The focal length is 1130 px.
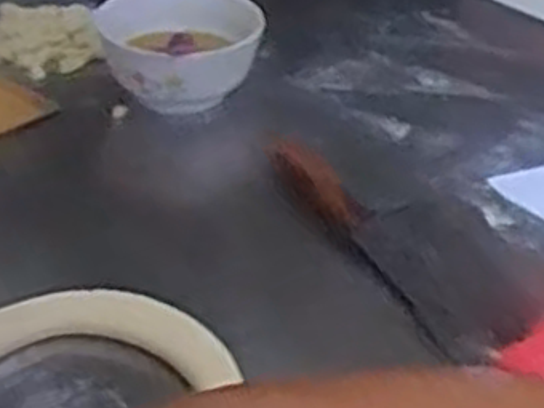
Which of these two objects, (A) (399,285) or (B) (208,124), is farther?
(B) (208,124)

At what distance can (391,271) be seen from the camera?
0.883m

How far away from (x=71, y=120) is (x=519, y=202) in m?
0.413

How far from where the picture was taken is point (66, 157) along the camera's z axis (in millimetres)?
1053

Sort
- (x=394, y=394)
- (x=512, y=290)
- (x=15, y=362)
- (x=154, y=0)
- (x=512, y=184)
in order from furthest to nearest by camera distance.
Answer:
(x=154, y=0) → (x=512, y=184) → (x=512, y=290) → (x=15, y=362) → (x=394, y=394)

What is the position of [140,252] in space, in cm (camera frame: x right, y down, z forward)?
(-11.8, 4.3, 100.4)

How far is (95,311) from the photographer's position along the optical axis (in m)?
0.768

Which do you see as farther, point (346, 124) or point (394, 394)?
point (346, 124)

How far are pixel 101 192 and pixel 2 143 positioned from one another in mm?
109

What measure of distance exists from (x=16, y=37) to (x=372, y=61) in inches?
14.44

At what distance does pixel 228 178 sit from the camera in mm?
1006

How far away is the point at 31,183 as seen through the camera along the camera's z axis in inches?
41.47

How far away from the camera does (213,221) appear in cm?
99.5

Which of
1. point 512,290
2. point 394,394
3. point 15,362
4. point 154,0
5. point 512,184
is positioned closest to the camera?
point 394,394

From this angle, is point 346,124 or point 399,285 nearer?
point 399,285

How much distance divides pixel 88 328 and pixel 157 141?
0.308 m

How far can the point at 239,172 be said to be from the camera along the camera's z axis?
1.004m

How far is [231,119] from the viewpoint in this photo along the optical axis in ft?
3.364

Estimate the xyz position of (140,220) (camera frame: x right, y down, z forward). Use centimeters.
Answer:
(-12.0, 1.4, 101.9)

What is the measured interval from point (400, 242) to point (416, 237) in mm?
13

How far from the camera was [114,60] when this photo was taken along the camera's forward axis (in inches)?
38.92

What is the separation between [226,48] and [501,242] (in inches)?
12.00

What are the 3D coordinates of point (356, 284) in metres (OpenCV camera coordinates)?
(0.066, 0.063, 0.890)
